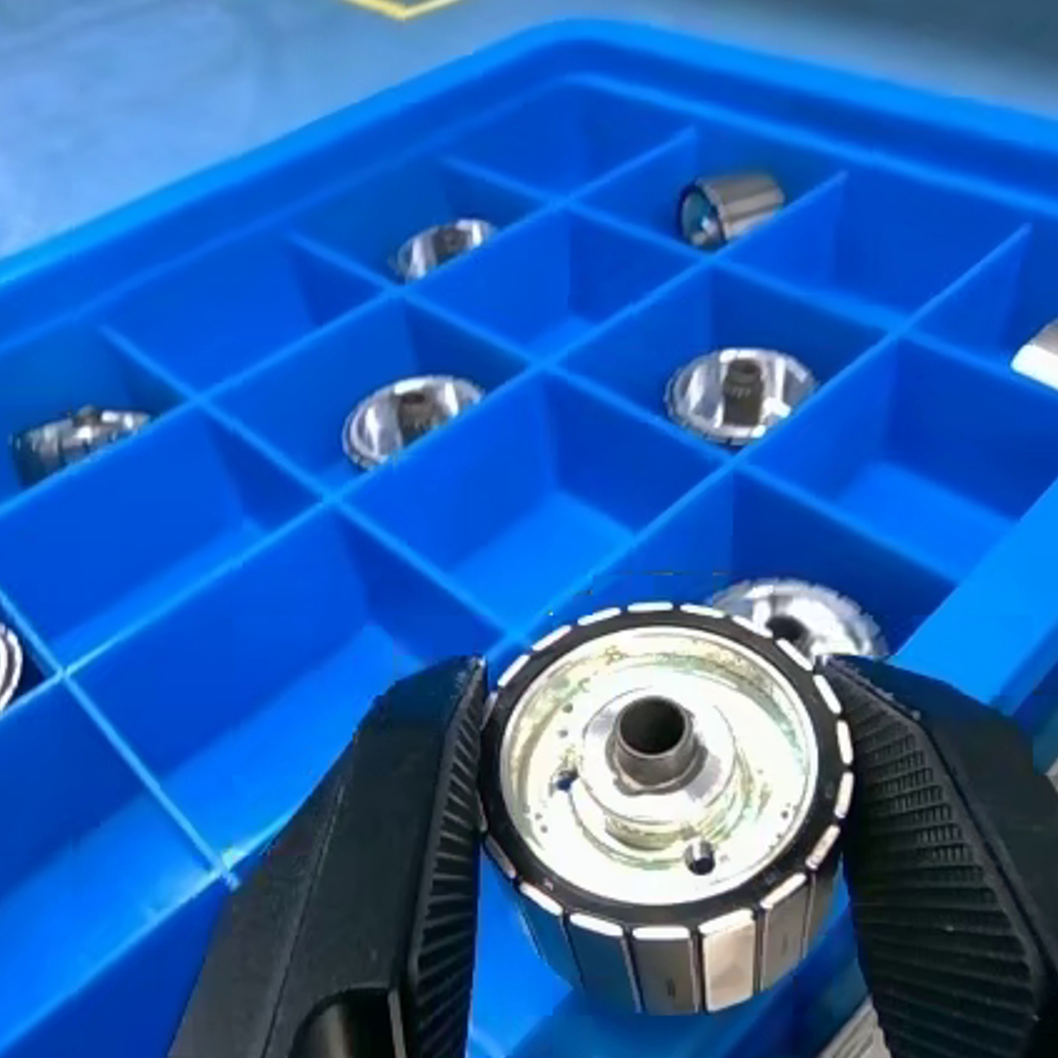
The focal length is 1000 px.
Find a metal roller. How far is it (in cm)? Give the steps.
Location: (666, 749)
Edge pixels: (666, 606), (666, 1011)
Size in the image = 1011 − 606 = 405 px
Actual size ≈ 3.8 cm
Distance from the camera = focal length × actual size ÷ size in the image = 1000 × 3.8 ÷ 405 = 9.4 cm
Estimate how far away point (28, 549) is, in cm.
20.2
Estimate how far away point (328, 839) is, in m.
0.070
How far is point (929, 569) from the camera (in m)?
0.157
